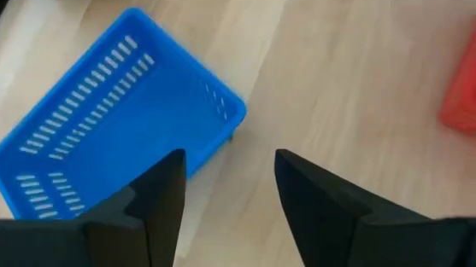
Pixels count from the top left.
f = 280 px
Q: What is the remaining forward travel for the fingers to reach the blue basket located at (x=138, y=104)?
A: 0.129 m
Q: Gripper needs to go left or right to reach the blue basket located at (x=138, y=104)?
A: left
